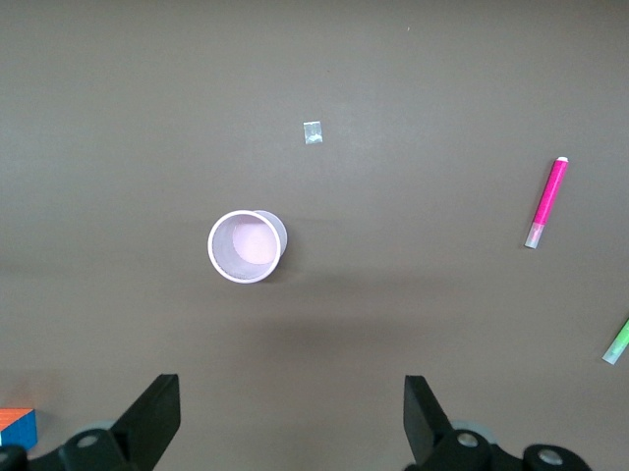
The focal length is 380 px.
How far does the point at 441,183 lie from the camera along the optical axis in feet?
1.74

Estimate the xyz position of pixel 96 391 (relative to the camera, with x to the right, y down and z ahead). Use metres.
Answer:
(-0.350, 0.240, 0.599)

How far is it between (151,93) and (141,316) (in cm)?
32.7

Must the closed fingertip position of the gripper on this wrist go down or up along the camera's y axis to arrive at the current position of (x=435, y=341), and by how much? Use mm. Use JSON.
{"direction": "down", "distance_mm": 89}

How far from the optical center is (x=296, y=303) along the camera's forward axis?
0.56 meters

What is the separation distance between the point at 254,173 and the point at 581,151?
0.45 metres

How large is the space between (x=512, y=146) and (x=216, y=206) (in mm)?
421

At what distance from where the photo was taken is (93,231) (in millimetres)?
562

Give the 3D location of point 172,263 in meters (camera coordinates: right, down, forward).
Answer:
(-0.215, 0.035, 0.563)

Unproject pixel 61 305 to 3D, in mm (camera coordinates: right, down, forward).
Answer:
(-394, 102, 580)

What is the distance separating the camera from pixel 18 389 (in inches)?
23.76

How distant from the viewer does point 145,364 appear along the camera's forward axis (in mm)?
589

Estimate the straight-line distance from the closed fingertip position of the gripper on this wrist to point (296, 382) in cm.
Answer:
44.7

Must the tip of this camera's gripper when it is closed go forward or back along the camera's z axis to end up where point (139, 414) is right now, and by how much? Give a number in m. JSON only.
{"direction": "back", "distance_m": 0.046}

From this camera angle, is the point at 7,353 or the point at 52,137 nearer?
the point at 52,137

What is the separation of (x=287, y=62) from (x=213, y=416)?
54.1 cm

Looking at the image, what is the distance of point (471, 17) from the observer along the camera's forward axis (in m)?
0.49

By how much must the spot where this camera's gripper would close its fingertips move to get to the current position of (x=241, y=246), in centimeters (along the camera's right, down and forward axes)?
(-9.9, -5.2, 38.0)

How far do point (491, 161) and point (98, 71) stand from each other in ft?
1.84

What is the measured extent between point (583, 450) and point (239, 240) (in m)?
0.61

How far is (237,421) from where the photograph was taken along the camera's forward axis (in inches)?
23.49

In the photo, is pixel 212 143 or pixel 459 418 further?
pixel 459 418

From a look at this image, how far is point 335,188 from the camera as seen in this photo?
0.54 metres

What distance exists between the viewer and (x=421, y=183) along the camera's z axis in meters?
0.53
